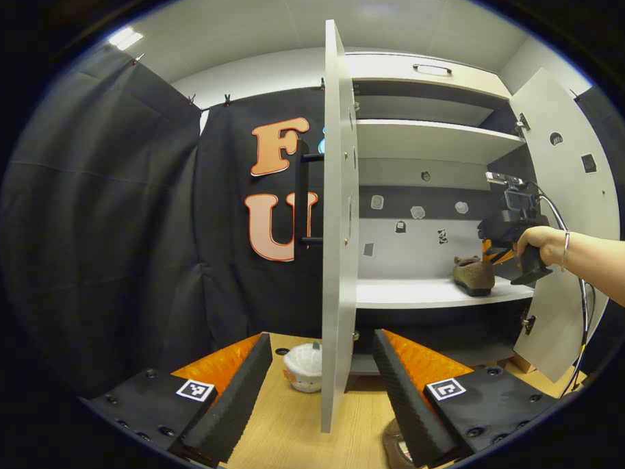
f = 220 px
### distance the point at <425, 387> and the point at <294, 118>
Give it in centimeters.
124.1 cm

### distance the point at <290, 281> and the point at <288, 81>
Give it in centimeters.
138.5 cm

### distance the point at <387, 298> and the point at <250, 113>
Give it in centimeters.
129.3 cm

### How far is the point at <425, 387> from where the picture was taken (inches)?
2.6 in

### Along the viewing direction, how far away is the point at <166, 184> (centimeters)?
88.6 cm

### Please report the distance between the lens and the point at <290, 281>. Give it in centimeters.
101.5 cm

